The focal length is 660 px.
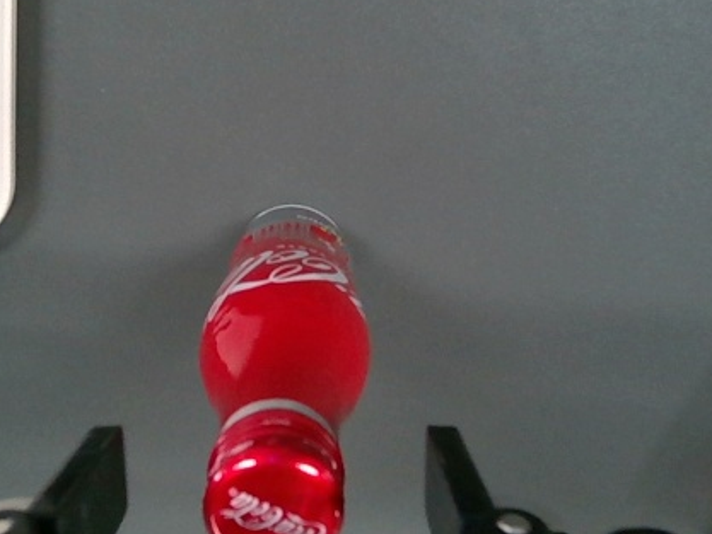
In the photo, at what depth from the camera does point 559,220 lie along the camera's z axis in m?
0.310

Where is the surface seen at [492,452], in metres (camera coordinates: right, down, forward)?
(0.067, 0.092, 0.339)

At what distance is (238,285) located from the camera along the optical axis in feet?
0.646

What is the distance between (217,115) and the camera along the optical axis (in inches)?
11.07

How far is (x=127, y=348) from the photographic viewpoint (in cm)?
30.5

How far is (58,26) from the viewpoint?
0.867 ft

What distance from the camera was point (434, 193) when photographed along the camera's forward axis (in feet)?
0.986

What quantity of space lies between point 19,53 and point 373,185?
16.4cm

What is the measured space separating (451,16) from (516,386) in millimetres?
177

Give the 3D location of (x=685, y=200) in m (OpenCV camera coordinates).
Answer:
(0.152, -0.031, 0.314)

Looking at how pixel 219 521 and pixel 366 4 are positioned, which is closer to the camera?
pixel 219 521

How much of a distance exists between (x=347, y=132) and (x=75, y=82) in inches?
4.72

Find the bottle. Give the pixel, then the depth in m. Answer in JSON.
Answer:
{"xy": [280, 357], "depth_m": 0.166}

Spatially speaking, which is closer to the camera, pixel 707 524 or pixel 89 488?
pixel 89 488

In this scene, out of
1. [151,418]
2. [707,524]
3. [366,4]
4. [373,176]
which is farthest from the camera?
[707,524]

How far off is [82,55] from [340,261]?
143mm

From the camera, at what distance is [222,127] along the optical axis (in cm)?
28.3

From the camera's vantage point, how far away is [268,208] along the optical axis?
0.966 feet
